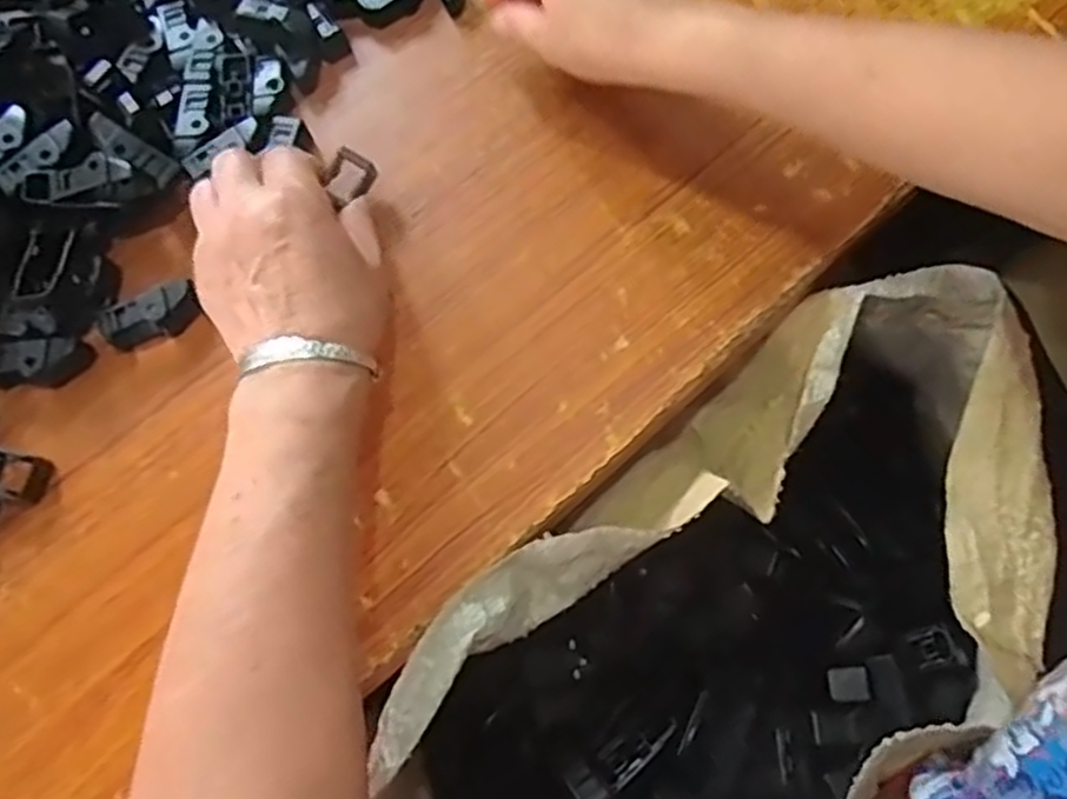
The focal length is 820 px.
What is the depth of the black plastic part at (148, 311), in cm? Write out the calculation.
Edge pixels: (100, 334), (197, 299)
True span ≈ 5.5 cm
Span in the image = sqrt((197 - 100)^2 + (334 - 299)^2) = 103 px
Distance = focal length * true span / span in the image = 820 * 5.5 / 103 = 43.8 cm
